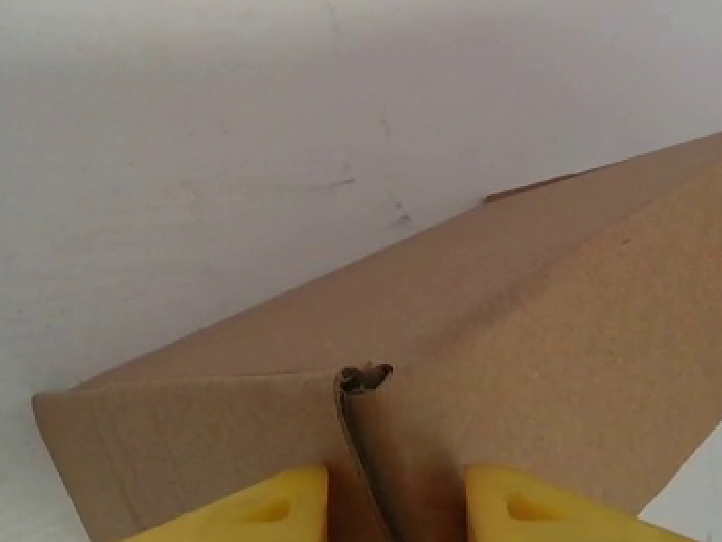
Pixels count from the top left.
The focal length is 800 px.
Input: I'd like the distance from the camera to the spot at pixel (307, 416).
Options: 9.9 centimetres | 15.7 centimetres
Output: 9.9 centimetres
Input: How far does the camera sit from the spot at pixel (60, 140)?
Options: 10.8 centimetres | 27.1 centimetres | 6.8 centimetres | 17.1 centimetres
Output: 17.1 centimetres
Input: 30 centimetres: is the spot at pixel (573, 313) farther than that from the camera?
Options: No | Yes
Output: No
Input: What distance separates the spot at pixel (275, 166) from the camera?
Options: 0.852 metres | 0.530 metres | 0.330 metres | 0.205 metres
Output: 0.205 metres
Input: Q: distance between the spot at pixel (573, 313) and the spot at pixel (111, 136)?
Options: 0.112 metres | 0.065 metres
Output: 0.112 metres
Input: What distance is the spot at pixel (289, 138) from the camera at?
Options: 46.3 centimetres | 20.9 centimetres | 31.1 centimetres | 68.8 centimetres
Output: 20.9 centimetres
